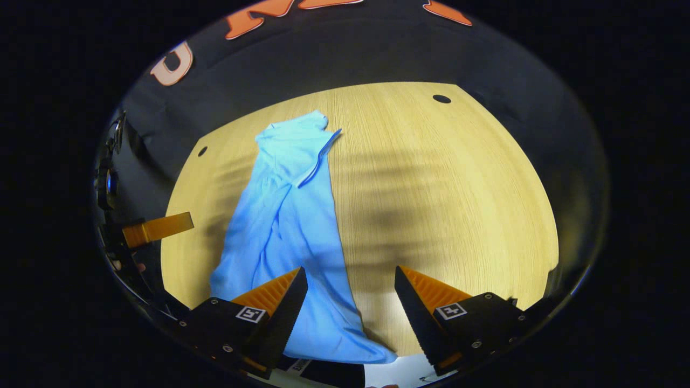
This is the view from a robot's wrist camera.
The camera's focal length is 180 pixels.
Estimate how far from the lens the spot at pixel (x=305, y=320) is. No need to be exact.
18 centimetres
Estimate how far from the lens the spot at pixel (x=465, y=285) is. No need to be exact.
17 centimetres
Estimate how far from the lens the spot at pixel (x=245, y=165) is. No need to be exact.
36 centimetres
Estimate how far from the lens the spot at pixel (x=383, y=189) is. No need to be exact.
27 centimetres
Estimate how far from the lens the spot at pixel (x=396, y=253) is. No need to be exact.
22 centimetres
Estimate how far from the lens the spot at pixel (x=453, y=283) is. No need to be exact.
18 centimetres
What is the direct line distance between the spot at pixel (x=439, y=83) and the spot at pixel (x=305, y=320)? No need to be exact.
80 centimetres
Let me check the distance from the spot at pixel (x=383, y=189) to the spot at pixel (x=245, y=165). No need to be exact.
33 centimetres
